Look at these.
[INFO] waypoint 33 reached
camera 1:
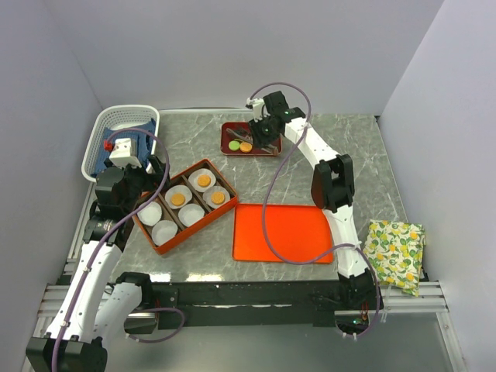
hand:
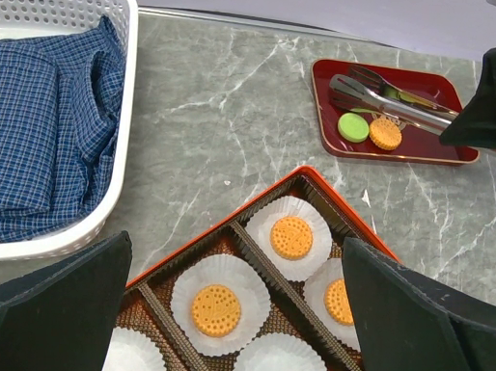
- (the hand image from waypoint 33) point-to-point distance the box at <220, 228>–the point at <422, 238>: 26 cm.
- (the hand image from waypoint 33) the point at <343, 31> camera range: 64 cm.
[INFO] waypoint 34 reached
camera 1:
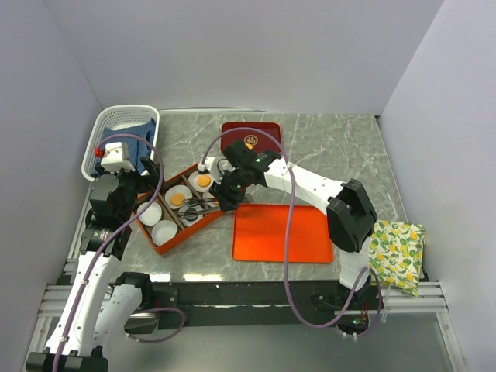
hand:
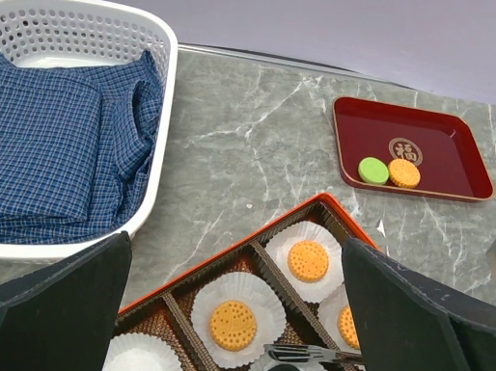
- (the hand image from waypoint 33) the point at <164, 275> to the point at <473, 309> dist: 31 cm.
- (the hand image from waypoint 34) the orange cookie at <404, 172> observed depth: 53 cm.
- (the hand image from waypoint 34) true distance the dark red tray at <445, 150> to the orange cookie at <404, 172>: 12 cm.
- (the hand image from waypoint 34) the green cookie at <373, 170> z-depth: 53 cm.
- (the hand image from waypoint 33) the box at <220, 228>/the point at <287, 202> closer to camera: The box at <220, 228>.
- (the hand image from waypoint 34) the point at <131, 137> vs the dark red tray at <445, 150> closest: The point at <131, 137>.
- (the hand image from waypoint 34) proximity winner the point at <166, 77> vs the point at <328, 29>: The point at <166, 77>.
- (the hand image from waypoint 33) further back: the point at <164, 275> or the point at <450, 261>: The point at <450, 261>.
